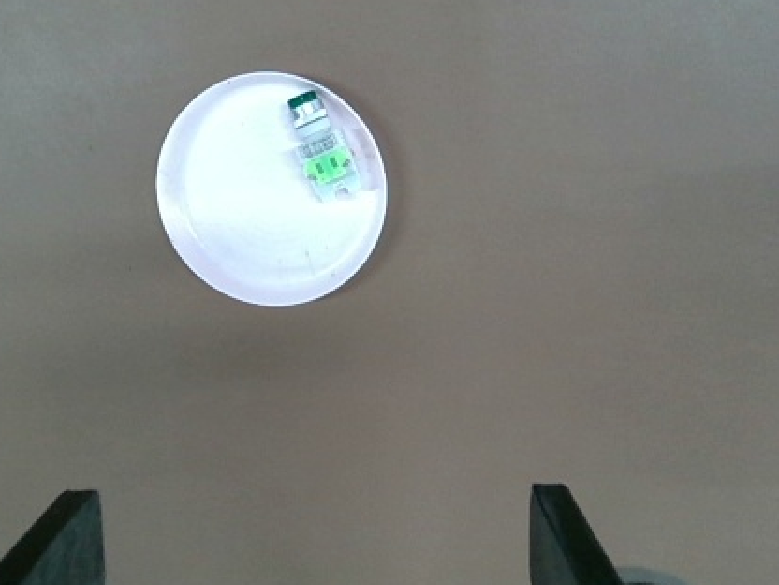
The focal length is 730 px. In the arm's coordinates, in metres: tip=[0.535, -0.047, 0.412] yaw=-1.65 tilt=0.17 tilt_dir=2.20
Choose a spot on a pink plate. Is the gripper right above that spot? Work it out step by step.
Pink plate: at (233, 220)
Where the gripper would land: (424, 199)
Offset right in the image: about -0.154 m
Offset up in the image: about -0.016 m
Image right, in the arm's axes = (cos(yaw), sin(yaw)) = (cos(-1.65), sin(-1.65)) = (-0.079, -0.997)
Image up, in the arm's axes = (-sin(yaw), cos(yaw)) = (0.997, -0.079)
Move = offset right * image right + offset up * image up = -0.154 * (-0.079, -0.997) + (-0.016) * (0.997, -0.079) = (-0.004, 0.155) m
New position = tip + move = (0.535, -0.047) + (-0.004, 0.155) = (0.531, 0.108) m
Distance to move = sqrt((-0.004)^2 + 0.155^2) = 0.155 m
Lined up (within 0.02 m)? 0.155 >= 0.02, so no
